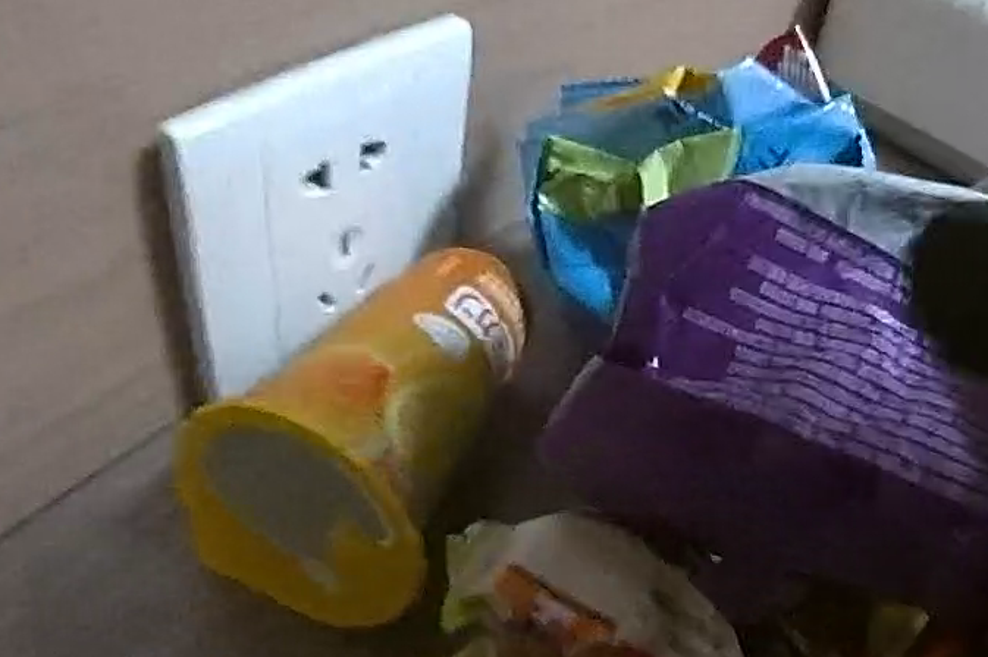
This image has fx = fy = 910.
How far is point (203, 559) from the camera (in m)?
0.20
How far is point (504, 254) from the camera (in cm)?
28.5
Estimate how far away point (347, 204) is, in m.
0.21
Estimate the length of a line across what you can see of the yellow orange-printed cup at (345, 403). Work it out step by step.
Actual size ≈ 7.8 cm
Endpoints: (266, 594), (398, 277)
Size in the image = √((398 − 266)² + (594 − 277)²) = 343 px
